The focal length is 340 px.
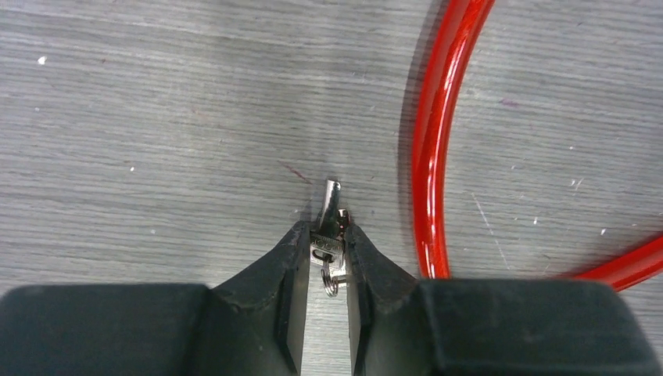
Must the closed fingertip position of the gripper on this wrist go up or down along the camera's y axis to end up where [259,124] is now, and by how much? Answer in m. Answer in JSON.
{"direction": "up", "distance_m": 0.042}

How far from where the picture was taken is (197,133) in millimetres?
129

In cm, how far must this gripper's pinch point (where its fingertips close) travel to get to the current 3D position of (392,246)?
3.2

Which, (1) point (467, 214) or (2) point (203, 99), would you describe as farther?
(1) point (467, 214)

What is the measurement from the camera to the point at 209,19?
0.111 metres

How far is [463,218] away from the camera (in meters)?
0.150

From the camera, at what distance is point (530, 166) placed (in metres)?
0.139

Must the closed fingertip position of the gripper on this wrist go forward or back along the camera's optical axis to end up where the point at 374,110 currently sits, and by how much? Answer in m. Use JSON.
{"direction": "back", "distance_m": 0.023}

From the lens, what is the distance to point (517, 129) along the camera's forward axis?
0.131 meters

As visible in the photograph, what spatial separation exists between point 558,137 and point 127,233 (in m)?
0.186

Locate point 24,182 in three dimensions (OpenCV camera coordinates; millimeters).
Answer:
(-125, -3, 136)

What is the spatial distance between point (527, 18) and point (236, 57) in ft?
0.328

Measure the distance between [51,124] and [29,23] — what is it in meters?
0.034

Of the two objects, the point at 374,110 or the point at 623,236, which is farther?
the point at 623,236

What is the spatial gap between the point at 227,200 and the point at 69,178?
64 mm

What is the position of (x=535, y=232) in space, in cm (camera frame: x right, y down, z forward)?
(9.4, 1.9, 15.4)

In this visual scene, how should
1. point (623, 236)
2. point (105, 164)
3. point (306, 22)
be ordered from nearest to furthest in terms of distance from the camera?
point (306, 22) → point (105, 164) → point (623, 236)

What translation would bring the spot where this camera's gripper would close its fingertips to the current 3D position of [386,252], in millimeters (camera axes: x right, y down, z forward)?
(28, 11, 8)

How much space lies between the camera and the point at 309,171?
0.137m

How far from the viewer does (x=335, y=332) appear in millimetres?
182

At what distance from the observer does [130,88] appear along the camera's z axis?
0.120 meters

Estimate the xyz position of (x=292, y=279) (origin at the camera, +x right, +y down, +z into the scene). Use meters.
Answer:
(-0.010, 0.022, 0.083)

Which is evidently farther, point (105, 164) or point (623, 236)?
point (623, 236)

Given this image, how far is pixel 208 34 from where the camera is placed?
0.113 meters

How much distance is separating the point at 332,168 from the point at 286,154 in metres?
0.019

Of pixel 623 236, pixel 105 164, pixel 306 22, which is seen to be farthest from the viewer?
pixel 623 236

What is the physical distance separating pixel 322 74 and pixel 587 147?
11.1 centimetres
